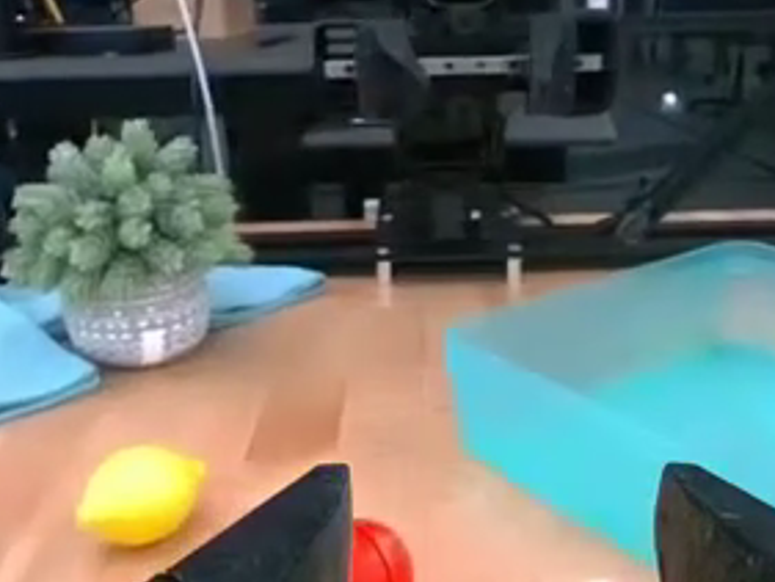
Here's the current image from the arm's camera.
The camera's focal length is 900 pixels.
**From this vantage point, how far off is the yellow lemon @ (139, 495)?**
Approx. 38.5 cm

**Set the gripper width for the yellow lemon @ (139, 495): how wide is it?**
Approx. 4.4 cm

